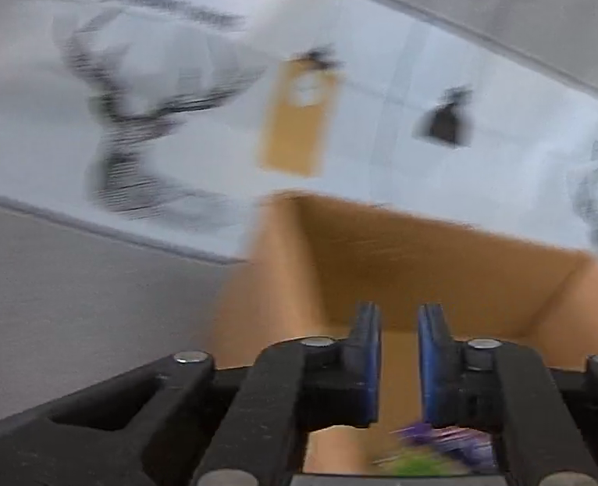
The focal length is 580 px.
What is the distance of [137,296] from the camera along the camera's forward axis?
1.288 ft

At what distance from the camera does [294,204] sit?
328 millimetres

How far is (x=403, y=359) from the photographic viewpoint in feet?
1.357

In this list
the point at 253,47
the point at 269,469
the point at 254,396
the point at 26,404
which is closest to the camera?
the point at 269,469

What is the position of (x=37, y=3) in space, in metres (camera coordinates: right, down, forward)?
(-0.240, -0.199, 0.446)

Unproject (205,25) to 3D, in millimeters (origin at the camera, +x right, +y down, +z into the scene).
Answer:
(-90, -193, 497)

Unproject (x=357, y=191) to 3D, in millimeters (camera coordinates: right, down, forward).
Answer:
(59, -53, 586)

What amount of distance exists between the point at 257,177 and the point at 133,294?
193 mm

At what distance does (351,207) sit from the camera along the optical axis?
1.118ft

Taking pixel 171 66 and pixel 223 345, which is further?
pixel 171 66

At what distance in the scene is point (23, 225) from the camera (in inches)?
15.33

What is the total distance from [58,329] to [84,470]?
12.05 inches

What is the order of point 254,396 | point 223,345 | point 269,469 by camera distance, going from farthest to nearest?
point 223,345
point 254,396
point 269,469

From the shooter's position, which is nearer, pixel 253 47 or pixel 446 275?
pixel 446 275

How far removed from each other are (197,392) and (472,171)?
591mm

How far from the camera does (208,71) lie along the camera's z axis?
0.512m

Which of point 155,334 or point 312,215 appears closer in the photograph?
point 312,215

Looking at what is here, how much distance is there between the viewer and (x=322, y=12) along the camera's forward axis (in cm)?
53.0

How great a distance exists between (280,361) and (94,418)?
0.036m

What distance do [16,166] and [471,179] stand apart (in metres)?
0.472

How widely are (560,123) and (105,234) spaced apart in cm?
54.0

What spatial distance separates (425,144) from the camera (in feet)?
2.005

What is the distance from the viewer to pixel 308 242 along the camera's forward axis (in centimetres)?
35.2
